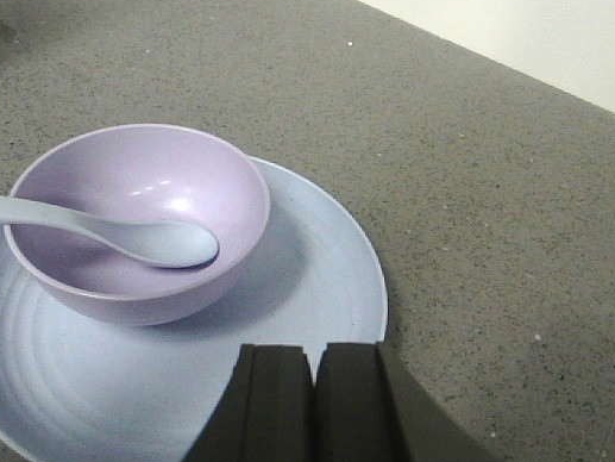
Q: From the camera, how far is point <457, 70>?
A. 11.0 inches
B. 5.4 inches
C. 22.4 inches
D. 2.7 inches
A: C
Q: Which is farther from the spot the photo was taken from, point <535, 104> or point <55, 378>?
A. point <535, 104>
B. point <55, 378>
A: A
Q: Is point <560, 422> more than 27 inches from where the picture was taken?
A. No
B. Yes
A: A
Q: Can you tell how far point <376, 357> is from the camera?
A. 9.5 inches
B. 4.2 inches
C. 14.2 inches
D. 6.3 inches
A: B
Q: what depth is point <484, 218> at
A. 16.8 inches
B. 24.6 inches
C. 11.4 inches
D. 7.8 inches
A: A
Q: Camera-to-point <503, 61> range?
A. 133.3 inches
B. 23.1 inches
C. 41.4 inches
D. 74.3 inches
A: B
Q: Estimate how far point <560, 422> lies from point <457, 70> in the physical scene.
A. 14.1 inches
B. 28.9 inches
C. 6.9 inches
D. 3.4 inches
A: A
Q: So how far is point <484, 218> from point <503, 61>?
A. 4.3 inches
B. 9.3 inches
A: B
